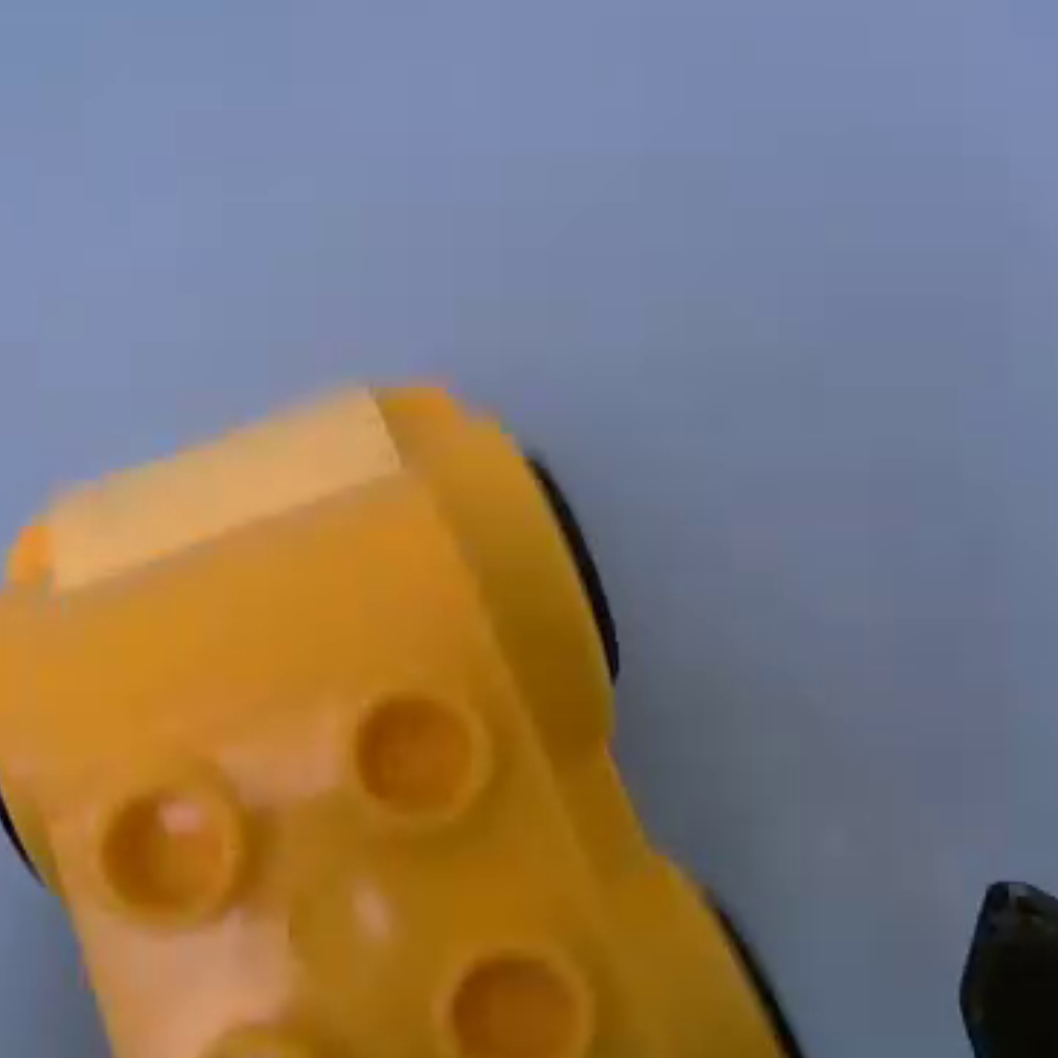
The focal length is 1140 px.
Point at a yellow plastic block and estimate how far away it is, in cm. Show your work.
Pixel: (296, 692)
Endpoints: (86, 958), (624, 791)
Apparent size = √((624 - 86)² + (958 - 791)²) = 563 px
Real size ≈ 4.1 cm
Depth = focal length × real size / apparent size = 1140 × 4.1 / 563 = 8.3 cm
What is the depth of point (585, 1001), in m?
0.076
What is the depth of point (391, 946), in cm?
7.8
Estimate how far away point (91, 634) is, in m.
0.085
